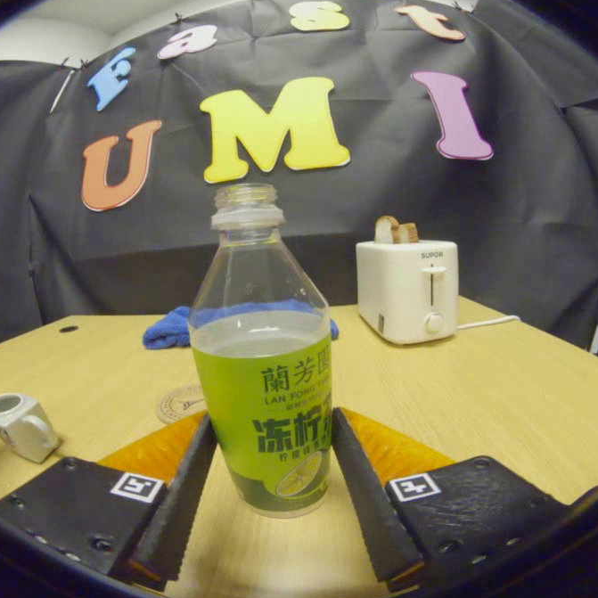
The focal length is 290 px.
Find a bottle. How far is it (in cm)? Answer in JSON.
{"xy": [264, 352], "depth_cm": 10.2}
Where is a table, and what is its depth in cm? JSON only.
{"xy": [506, 397], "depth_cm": 20.6}
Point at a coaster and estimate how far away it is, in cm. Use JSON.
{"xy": [179, 402], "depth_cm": 28.5}
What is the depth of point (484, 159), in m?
0.483
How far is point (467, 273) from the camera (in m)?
0.552
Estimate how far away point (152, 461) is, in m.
0.084
